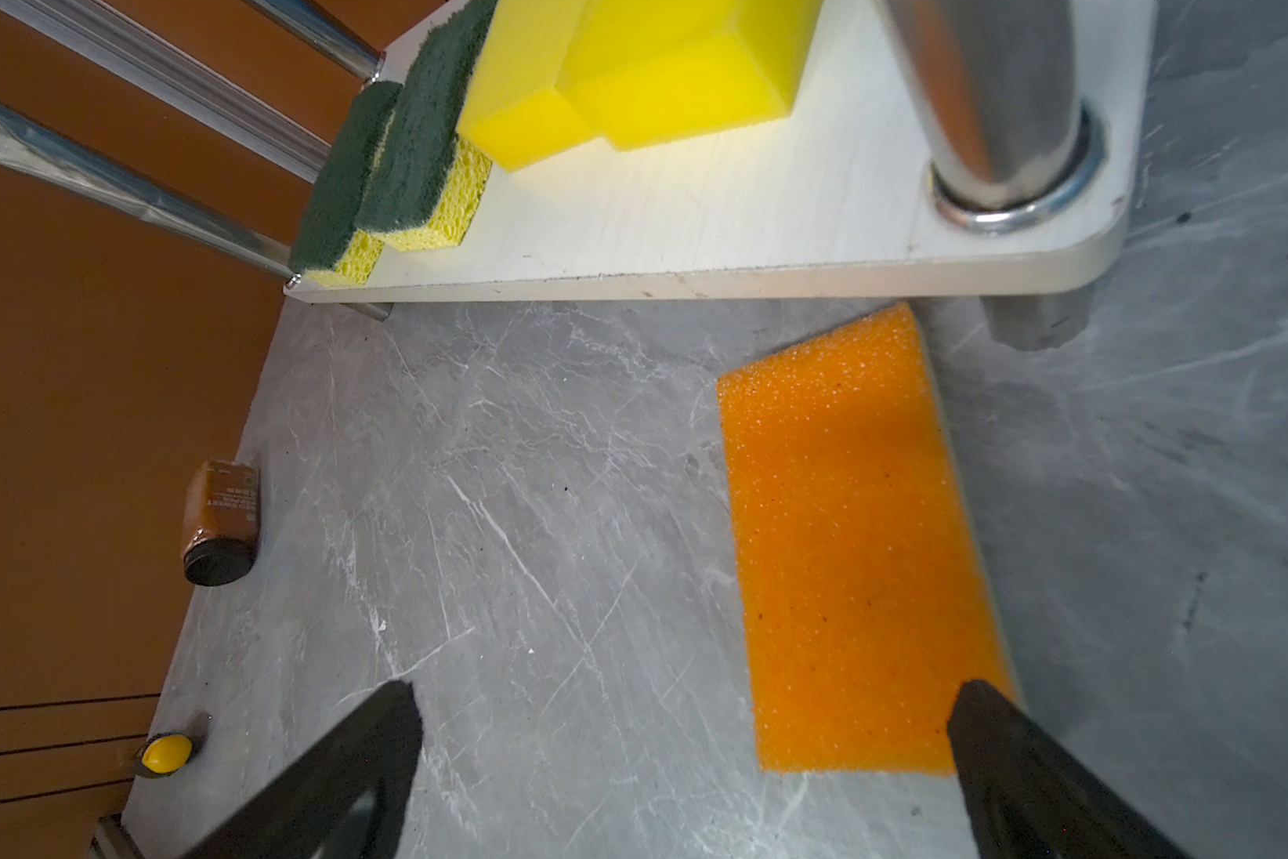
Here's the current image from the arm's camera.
true width of the orange-topped sponge (inches) = 2.6
farther from lens, the small brown bottle or the orange-topped sponge = small brown bottle
the small brown bottle real-world length (inches) = 4.2
